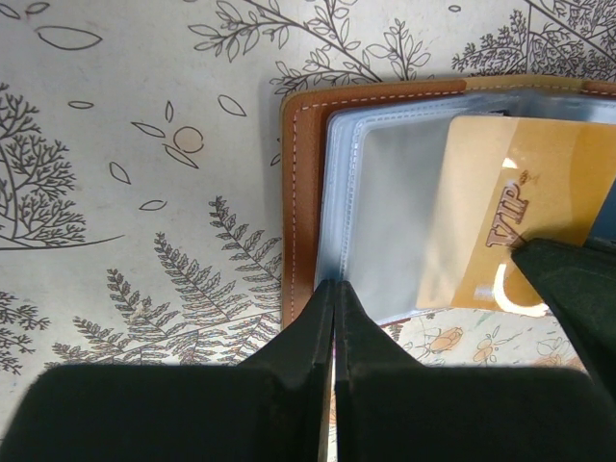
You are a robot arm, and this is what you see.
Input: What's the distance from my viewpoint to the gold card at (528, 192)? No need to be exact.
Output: 132 mm
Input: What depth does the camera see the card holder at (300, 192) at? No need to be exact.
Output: 123 mm
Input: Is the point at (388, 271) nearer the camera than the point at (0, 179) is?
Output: nope
